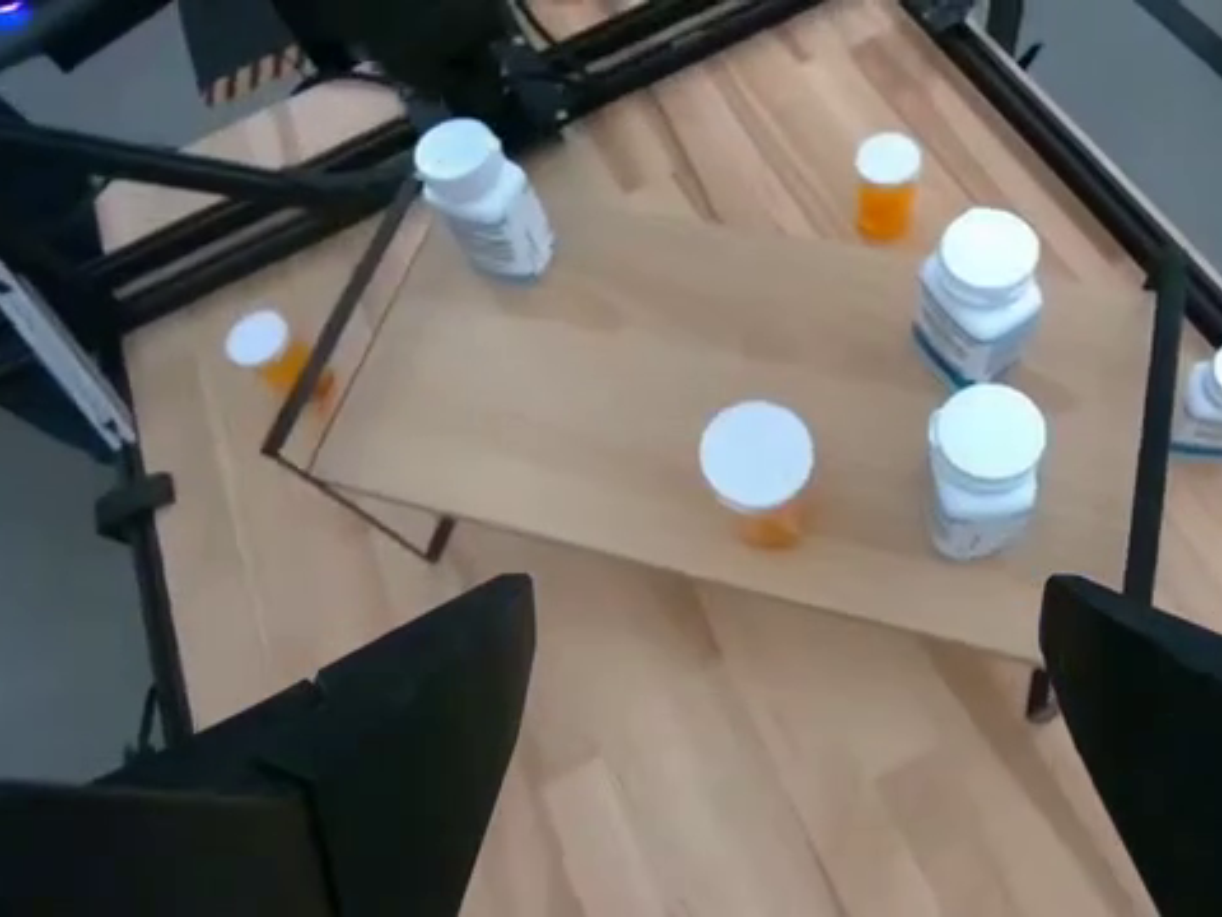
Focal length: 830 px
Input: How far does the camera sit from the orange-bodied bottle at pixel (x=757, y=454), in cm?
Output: ~32.7 cm.
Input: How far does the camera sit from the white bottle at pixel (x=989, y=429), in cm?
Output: ~30.9 cm.
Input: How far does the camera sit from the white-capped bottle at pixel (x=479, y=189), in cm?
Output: ~40.3 cm.
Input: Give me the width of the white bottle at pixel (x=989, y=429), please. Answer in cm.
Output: ~3.7 cm.
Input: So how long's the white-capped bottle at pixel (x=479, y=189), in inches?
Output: ~3.5 in.
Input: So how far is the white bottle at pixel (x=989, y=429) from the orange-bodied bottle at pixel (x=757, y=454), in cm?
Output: ~8.8 cm.
